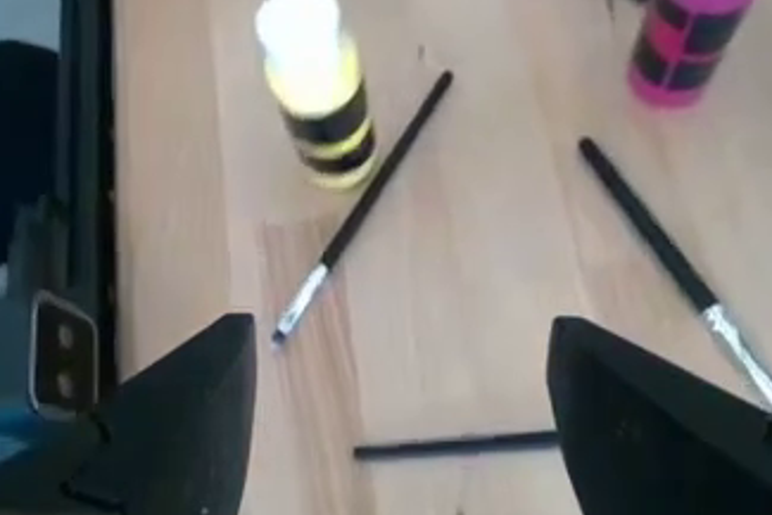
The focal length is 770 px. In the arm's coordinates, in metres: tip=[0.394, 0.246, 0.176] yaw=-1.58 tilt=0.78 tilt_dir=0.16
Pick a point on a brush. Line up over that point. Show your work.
Brush: at (450, 442)
Where the gripper would land: (456, 473)
Offset right in the image ≈ -0.001 m
Offset up in the image ≈ 0.010 m
Image right, in the arm's axes = (cos(yaw), sin(yaw)) = (cos(-1.58), sin(-1.58)) = (-0.009, -1.000)
Image up, in the arm's axes = (-sin(yaw), cos(yaw)) = (1.000, -0.009)
Move = offset right × image right + offset up × image up = -0.001 × (-0.009, -1.000) + 0.010 × (1.000, -0.009) = (0.010, 0.001) m
Target = tip + move = (0.394, 0.246) + (0.010, 0.001) = (0.404, 0.247) m
Length of the move = √(0.010² + 0.001²) = 0.010 m
Lined up before moving (within 0.02 m)? 0.010 < 0.02, so yes
